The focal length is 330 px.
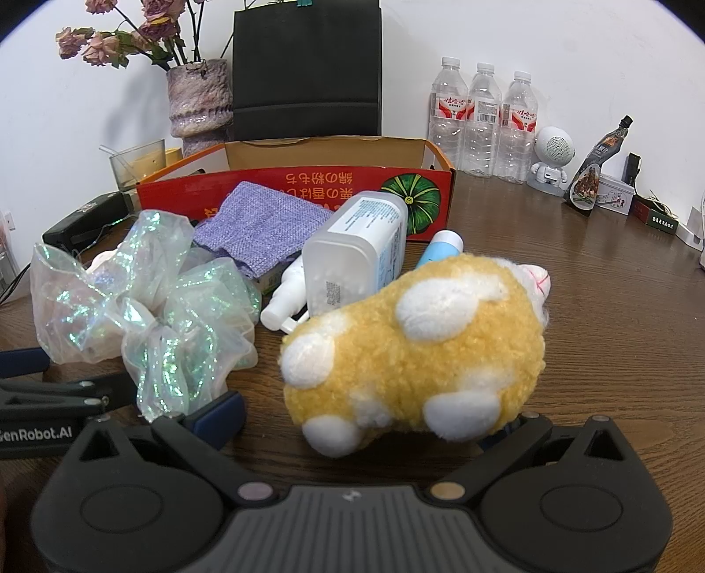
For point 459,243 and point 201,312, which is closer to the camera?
point 201,312

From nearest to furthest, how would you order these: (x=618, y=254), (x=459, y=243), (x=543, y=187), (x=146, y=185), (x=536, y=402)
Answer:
(x=536, y=402) < (x=459, y=243) < (x=146, y=185) < (x=618, y=254) < (x=543, y=187)

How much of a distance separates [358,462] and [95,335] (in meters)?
0.142

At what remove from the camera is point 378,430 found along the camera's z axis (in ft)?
0.370

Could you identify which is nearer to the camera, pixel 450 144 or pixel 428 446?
pixel 428 446

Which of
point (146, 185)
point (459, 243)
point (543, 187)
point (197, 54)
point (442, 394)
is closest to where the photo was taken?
point (442, 394)

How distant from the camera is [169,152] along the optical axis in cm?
42.4

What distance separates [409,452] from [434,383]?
2.66 inches

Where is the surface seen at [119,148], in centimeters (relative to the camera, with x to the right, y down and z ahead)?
(-60.1, -42.7, 59.5)

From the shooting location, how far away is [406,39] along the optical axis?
42.0 centimetres

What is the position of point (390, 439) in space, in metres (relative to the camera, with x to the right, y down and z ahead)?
(0.016, 0.056, 0.140)

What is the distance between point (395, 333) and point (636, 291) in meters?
0.318

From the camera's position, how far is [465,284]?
83 millimetres

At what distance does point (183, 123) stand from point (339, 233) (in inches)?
20.26

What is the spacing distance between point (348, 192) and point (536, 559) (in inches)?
10.73

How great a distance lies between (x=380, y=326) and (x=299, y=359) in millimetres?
32

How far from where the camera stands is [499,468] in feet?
0.203

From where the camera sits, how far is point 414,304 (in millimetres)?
85

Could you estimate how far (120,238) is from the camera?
13.01 inches

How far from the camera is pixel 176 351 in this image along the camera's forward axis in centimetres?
11.3

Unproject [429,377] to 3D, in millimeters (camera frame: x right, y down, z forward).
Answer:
(20, 16, 83)

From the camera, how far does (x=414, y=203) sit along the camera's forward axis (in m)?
0.265

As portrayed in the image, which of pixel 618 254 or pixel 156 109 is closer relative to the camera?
pixel 618 254
